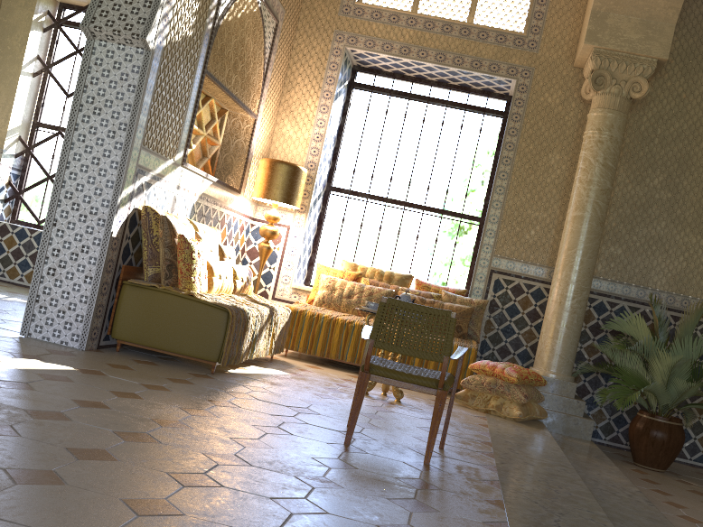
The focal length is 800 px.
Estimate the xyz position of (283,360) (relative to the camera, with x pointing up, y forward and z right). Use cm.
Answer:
(-134, 1106, -94)

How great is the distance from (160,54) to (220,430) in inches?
174

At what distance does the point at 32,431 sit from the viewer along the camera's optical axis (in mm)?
4744

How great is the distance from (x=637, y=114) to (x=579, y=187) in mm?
1827

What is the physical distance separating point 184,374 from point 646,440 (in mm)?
6342

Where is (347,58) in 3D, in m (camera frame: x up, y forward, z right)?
(3.41, 13.42, -0.06)

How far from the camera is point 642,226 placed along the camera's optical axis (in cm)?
1227

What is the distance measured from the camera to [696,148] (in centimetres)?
1222

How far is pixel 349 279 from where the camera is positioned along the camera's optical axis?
40.7ft

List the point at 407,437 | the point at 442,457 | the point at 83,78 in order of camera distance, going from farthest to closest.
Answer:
1. the point at 83,78
2. the point at 407,437
3. the point at 442,457

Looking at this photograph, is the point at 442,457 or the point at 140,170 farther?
the point at 140,170

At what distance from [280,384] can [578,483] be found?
3.42 meters

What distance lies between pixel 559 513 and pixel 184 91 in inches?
249

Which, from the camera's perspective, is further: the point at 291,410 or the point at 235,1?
the point at 235,1

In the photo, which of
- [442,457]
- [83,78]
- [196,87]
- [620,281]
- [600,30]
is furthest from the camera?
[620,281]

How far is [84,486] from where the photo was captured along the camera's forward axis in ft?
12.9

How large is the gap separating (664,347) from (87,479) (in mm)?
9114

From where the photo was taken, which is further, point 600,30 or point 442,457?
point 600,30

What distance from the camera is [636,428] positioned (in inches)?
423

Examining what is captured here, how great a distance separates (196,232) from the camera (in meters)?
9.45

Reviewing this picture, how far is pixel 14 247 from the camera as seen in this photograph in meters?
13.7

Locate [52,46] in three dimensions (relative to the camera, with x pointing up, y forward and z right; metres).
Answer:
(3.81, 14.44, -5.23)

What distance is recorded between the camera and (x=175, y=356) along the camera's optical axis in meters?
9.15
